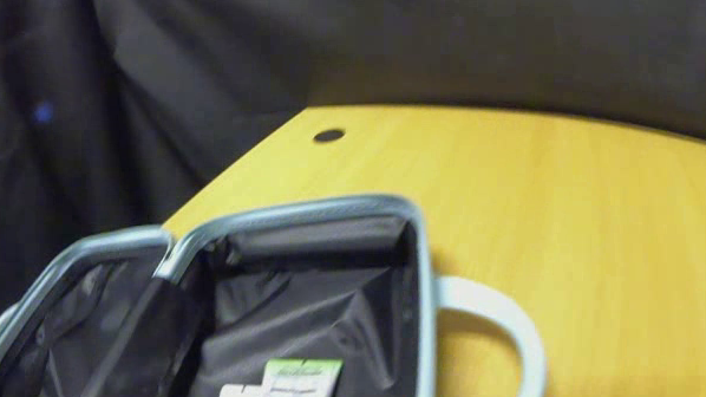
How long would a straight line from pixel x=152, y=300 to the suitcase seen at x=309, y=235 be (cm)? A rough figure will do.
about 15 cm
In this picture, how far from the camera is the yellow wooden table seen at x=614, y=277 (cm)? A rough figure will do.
about 29 cm
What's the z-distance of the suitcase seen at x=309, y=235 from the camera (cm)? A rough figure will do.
about 34 cm
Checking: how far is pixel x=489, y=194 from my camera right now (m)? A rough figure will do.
about 0.44 m
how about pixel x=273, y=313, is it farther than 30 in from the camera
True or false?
false
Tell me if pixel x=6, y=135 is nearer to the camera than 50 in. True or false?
true
